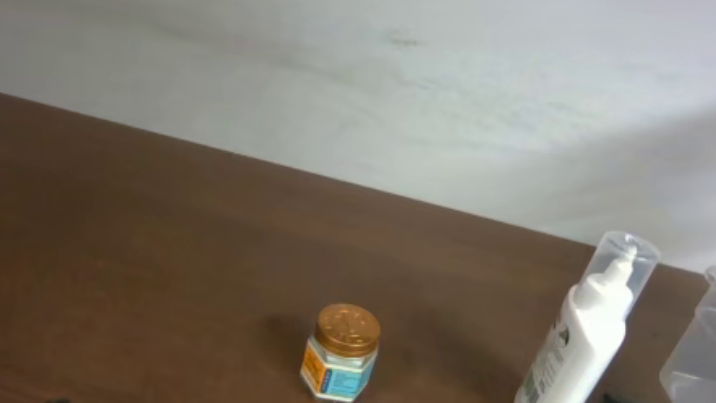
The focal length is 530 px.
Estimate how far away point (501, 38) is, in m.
0.535
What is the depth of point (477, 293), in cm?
47.2
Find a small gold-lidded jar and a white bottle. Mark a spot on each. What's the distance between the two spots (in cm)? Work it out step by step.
Small gold-lidded jar: pixel (340, 356), depth ≈ 30.3 cm
White bottle: pixel (585, 337), depth ≈ 28.1 cm
Gap across the image ≈ 13.2 cm
Depth gap = 30.3 - 28.1 = 2.2 cm
Total distance = √(gap across the image² + depth gap²) = √(13.2² + 2.2²) = 13.4 cm
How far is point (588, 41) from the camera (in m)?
0.524
